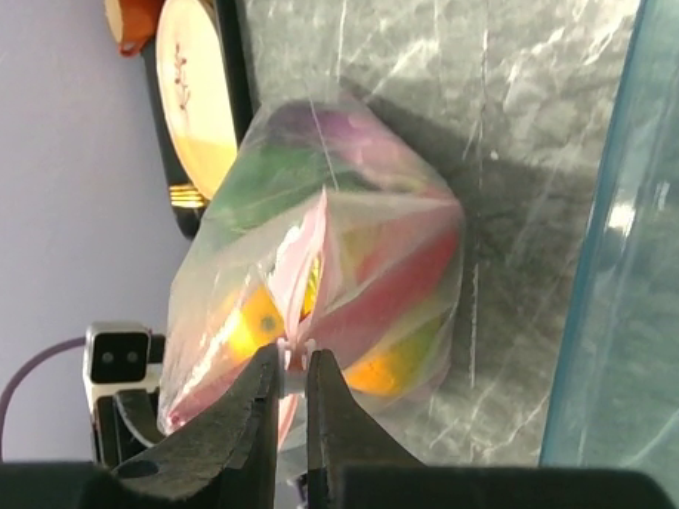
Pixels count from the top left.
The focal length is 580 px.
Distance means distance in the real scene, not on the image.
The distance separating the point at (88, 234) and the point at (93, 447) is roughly 40 centimetres.
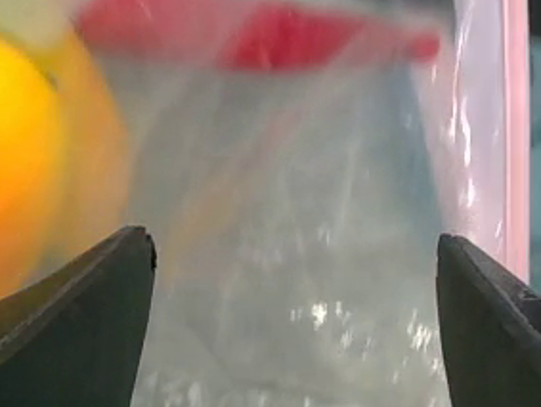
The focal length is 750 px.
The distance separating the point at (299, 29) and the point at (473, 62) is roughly 10 centimetres.
